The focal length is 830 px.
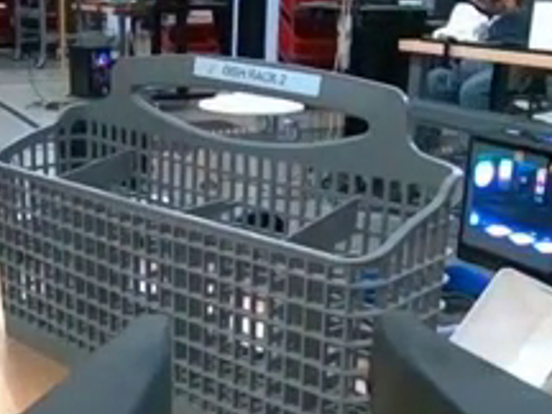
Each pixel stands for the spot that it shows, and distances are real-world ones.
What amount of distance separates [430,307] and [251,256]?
9.9 centimetres

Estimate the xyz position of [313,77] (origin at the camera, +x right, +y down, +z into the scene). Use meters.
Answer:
(0.020, -0.074, 0.486)

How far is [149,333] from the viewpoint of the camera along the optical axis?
97 mm

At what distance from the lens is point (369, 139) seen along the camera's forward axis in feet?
1.539

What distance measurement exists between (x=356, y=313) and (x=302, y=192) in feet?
0.439

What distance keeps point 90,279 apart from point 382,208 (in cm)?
18.4

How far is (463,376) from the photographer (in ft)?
0.282

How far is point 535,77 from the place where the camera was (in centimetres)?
376.8

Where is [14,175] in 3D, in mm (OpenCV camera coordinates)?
(-174, -21, 534)

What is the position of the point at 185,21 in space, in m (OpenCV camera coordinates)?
(-0.556, -1.109, 4.956)

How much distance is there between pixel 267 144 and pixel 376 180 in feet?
0.276

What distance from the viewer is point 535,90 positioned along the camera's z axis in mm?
3772

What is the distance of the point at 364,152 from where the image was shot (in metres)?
0.473

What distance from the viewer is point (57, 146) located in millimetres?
599

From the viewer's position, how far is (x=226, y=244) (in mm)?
431

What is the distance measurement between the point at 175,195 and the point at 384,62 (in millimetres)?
3498

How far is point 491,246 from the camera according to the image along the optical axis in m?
3.444

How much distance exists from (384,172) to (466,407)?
393 millimetres

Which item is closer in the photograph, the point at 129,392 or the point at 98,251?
the point at 129,392
